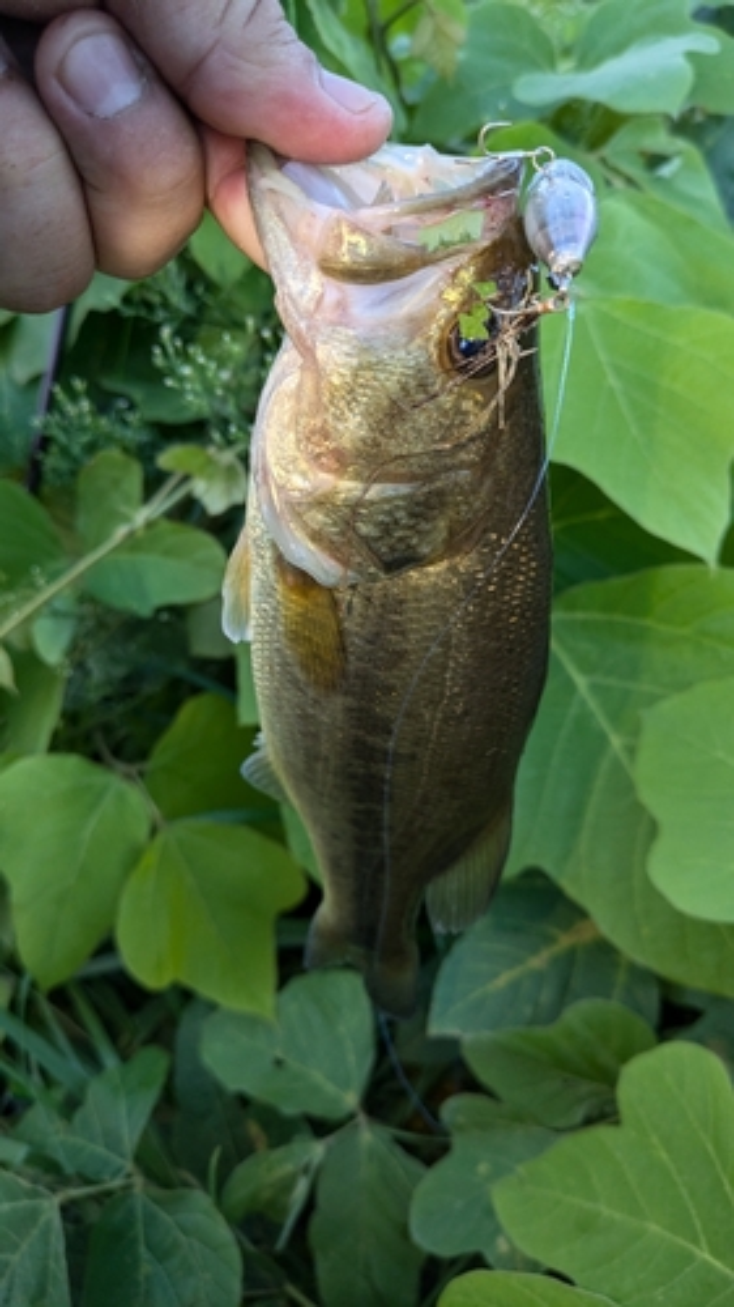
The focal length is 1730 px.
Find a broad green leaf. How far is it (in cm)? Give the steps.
Position in the image: (531, 965)
Endpoints: (437, 981), (649, 976)
Size in the image = √((649 − 437)² + (981 − 976)²) = 212 px
Actual size ≈ 9.0 cm
Distance from the camera = focal length × actual size ÷ size in the image = 1730 × 9.0 ÷ 212 = 73.4 cm
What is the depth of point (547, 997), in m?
0.730
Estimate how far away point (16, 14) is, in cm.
49.4
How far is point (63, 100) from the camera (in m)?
0.488
